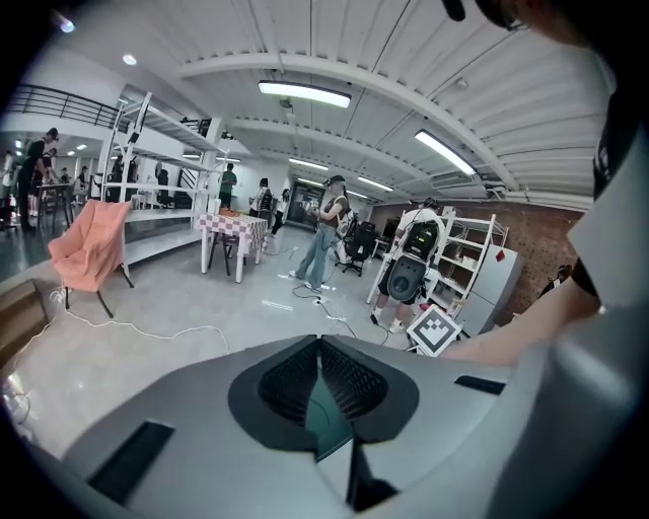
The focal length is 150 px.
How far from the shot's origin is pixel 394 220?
4.531 m

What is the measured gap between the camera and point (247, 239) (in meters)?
1.593

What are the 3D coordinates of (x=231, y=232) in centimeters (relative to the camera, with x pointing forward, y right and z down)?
(155.8, -99.9, -29.9)

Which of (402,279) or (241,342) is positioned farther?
(402,279)

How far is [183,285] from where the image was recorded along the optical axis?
1340 mm

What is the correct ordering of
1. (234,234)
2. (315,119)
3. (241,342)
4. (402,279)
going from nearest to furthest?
(241,342), (402,279), (234,234), (315,119)

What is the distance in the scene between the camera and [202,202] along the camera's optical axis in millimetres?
2600

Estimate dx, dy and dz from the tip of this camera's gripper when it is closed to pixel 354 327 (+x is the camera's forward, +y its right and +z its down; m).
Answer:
(1.458, 0.356, 0.700)

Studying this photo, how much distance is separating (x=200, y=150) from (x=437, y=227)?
4.010 m

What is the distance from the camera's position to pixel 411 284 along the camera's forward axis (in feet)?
4.376

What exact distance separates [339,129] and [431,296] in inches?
155.82

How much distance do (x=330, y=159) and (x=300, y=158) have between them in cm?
101.6

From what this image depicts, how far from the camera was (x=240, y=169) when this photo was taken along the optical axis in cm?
473.6

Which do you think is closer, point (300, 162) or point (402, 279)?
point (402, 279)

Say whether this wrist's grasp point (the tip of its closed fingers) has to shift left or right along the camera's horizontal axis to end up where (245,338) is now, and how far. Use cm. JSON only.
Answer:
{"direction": "left", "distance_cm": 61.1}

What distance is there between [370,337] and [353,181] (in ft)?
15.160

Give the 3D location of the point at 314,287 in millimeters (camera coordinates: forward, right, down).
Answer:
(2145, -89, 401)

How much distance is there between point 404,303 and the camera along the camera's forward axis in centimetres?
149.0

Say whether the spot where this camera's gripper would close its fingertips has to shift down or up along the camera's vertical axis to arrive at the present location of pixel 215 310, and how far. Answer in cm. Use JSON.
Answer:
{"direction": "down", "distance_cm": 42.7}

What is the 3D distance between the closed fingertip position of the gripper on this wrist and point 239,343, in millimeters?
1253

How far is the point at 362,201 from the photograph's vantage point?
470.6cm

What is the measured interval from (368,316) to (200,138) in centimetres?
353.0

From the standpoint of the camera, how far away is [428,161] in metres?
2.574

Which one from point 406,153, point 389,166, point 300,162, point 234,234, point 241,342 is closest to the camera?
point 241,342

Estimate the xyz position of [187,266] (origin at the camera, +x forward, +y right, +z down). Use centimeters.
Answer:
(168.6, -181.8, 9.3)

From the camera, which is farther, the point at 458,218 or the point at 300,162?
the point at 300,162

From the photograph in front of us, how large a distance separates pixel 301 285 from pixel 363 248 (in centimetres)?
157.5
